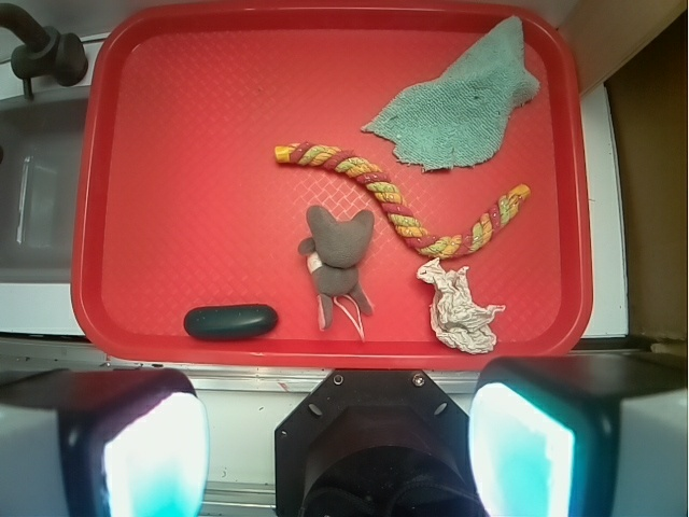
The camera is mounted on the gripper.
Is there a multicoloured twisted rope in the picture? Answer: Yes, there is.
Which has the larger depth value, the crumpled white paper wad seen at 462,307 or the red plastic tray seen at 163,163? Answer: The red plastic tray.
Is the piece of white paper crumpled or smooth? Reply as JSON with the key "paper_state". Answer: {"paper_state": "crumpled"}
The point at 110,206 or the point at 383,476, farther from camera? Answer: The point at 110,206.
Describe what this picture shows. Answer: A red tray holds a teal cloth, a colourful twisted rope, a grey stuffed animal, a dark rounded oblong object and a crumpled piece of white paper, with a gripper visible at the bottom edge.
